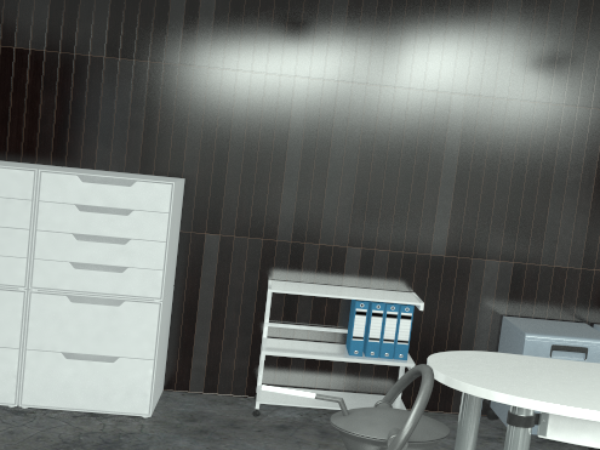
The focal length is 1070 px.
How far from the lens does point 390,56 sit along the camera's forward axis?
5765 mm

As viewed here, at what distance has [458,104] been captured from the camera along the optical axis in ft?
19.0

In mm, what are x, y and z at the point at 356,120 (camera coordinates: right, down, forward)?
(307, -558, 5781)

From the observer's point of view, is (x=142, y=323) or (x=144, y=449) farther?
(x=142, y=323)

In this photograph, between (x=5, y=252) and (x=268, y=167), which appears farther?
(x=268, y=167)

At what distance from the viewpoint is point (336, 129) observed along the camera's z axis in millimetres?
5783

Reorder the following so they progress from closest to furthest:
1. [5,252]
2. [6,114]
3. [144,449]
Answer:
[144,449] < [5,252] < [6,114]

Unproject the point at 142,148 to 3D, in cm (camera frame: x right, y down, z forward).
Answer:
(-83, -40, 577)

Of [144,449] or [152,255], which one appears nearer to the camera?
[144,449]

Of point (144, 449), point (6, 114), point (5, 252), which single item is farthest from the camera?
point (6, 114)

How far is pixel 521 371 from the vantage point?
348 centimetres

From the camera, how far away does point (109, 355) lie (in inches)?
208

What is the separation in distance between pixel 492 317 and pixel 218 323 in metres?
1.51

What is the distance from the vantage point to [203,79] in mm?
5751

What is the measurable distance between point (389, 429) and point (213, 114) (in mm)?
4838

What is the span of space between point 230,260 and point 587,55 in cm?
222

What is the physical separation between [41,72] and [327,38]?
151 cm

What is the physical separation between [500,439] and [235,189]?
1.92m

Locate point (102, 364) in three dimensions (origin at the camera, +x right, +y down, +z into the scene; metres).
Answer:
(-0.96, 0.68, 5.28)

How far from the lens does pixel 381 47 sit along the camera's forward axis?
5762 millimetres

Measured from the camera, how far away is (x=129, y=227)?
5206mm

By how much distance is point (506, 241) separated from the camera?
5.85m

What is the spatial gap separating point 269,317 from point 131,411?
0.96 m
